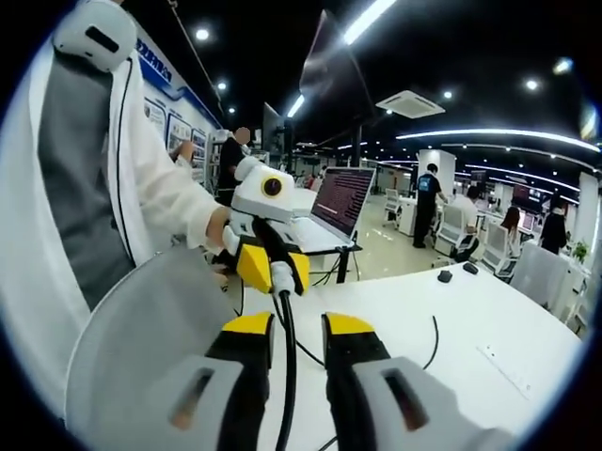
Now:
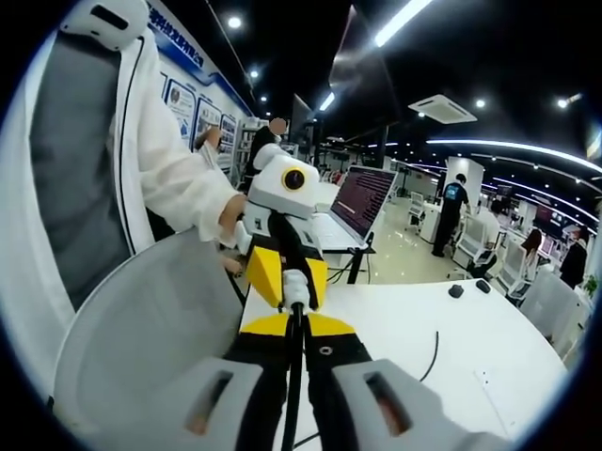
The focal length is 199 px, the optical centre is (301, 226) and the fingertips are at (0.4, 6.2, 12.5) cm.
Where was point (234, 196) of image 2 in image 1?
[218, 208]
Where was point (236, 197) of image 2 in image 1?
[219, 209]
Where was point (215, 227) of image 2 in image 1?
[202, 236]
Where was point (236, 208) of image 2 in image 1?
[221, 217]
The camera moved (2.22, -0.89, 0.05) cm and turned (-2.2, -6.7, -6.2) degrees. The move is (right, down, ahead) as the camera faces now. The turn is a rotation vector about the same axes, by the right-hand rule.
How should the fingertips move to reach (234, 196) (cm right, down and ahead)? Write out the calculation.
Same point in image 1: (218, 208)
Lens distortion: too large to triangulate
Estimated depth ≈ 29.2 cm
Right of the camera ≈ -10.3 cm
Down from the camera ≈ -4.6 cm
Offset = (right, down, depth) − fingertips = (-10.3, -4.6, 29.2) − (0.4, 6.2, 12.5) = (-10.7, -10.8, 16.7) cm
Between the fingers? no
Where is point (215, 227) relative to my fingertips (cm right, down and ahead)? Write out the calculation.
Same point in image 1: (202, 236)
Lens distortion: too large to triangulate
Estimated depth ≈ 29.5 cm
Right of the camera ≈ -13.6 cm
Down from the camera ≈ 0.2 cm
Offset = (right, down, depth) − fingertips = (-13.6, 0.2, 29.5) − (0.4, 6.2, 12.5) = (-14.0, -6.0, 17.0) cm
Between the fingers? no
